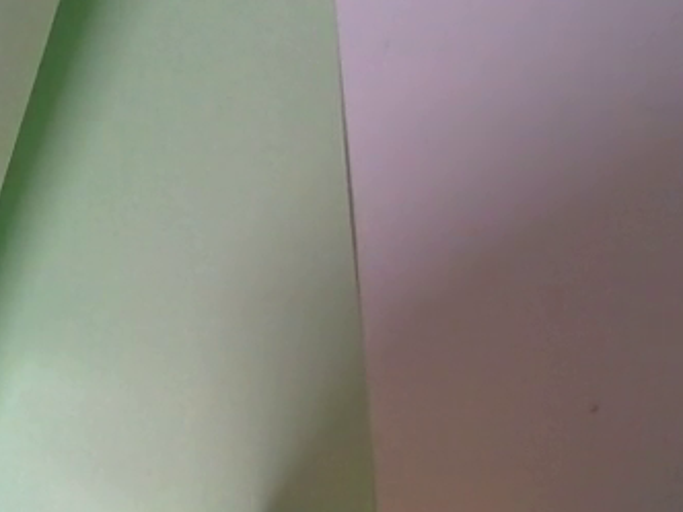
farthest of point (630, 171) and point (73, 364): point (73, 364)
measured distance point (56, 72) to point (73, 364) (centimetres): 3.6
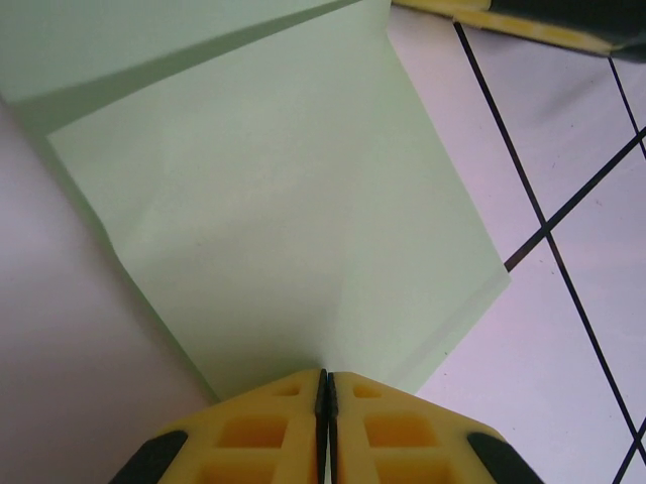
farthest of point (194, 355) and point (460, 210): point (460, 210)
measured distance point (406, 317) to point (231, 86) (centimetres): 7.6
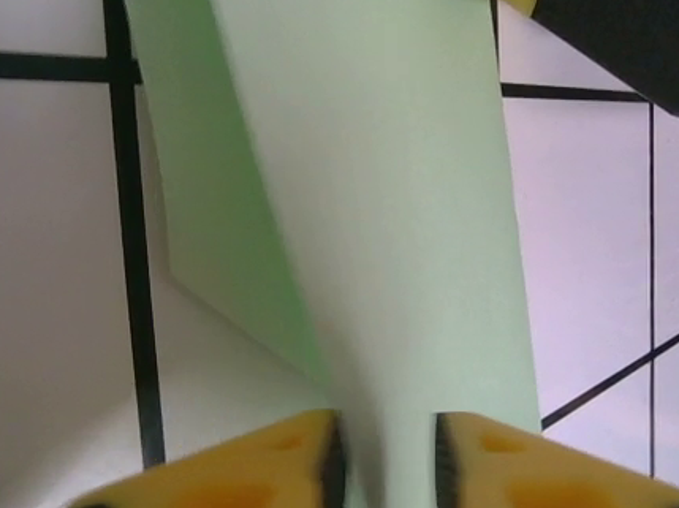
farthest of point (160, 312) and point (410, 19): point (410, 19)
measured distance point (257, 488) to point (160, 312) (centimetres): 4.3
